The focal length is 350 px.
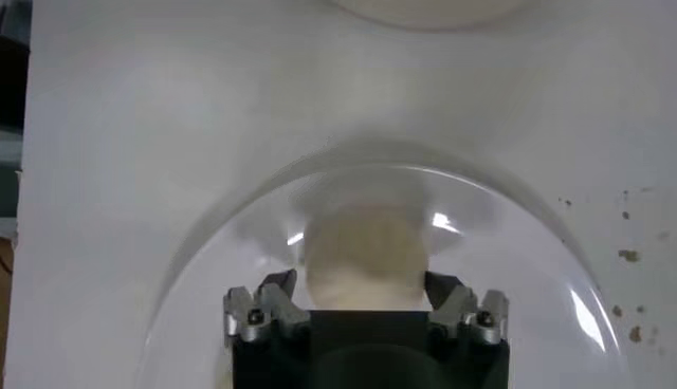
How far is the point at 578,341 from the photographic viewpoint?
0.779 ft

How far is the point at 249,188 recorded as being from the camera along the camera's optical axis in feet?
0.832

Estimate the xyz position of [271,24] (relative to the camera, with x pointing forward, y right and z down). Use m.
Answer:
(0.266, -0.055, -0.132)

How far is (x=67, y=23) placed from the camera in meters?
0.262

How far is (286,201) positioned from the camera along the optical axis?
23.5 cm

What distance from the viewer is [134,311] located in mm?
243

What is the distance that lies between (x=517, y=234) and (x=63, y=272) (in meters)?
0.321

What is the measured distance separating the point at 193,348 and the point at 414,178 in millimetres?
189

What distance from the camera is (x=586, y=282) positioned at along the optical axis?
0.236 m

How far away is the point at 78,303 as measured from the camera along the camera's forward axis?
0.242 meters

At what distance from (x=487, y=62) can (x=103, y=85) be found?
0.960 feet

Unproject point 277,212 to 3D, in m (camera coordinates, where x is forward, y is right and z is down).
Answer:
(0.236, -0.044, 0.012)

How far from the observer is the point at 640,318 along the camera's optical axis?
0.253 m

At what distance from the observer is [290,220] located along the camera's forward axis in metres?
0.238

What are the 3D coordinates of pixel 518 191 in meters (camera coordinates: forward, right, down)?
(0.258, 0.132, -0.003)

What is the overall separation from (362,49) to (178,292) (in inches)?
8.60

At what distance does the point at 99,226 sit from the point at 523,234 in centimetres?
30.1

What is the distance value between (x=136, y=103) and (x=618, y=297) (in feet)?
1.267
